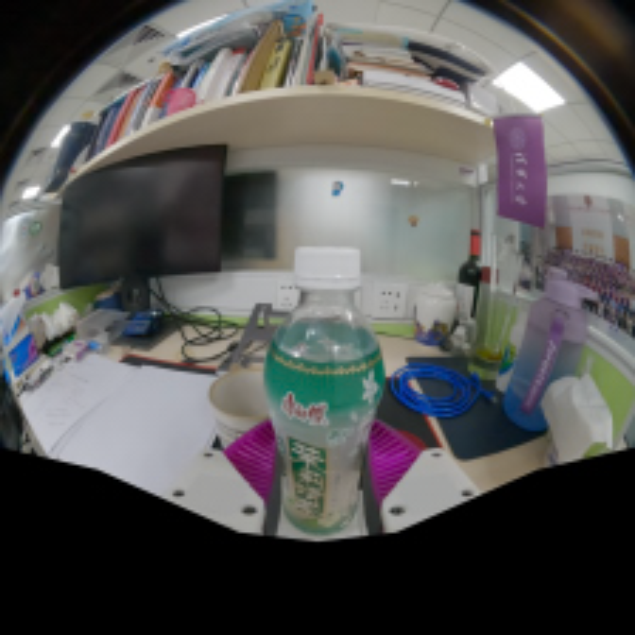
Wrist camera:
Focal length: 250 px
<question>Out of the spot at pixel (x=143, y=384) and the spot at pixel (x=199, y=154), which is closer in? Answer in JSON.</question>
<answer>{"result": "spot at pixel (x=143, y=384)"}</answer>
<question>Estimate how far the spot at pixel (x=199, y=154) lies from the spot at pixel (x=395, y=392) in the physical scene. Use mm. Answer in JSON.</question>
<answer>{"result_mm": 640}</answer>
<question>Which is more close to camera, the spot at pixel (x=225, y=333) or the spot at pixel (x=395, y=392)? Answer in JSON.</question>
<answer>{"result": "spot at pixel (x=395, y=392)"}</answer>
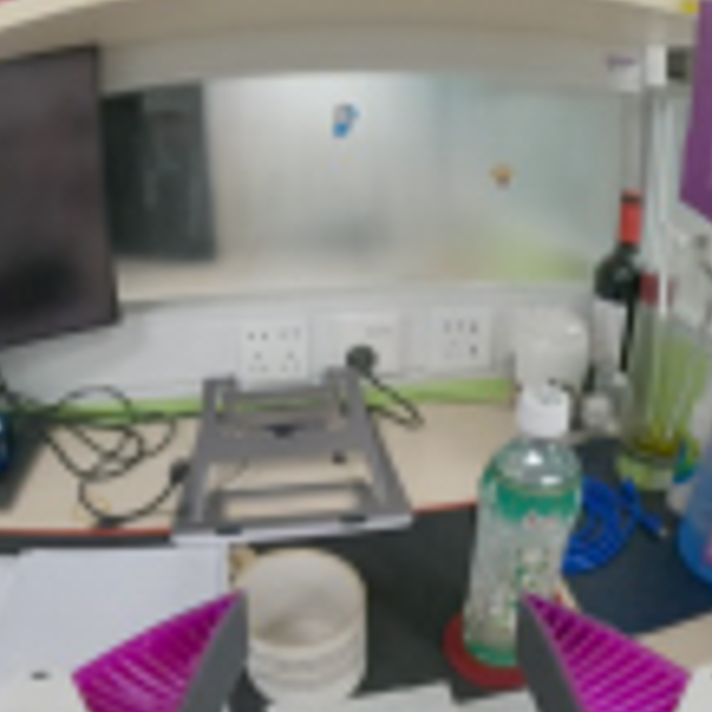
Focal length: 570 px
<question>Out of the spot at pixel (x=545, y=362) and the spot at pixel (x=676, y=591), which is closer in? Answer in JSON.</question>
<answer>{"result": "spot at pixel (x=676, y=591)"}</answer>
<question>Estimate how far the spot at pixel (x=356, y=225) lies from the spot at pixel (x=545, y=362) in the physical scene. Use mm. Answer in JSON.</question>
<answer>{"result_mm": 273}</answer>
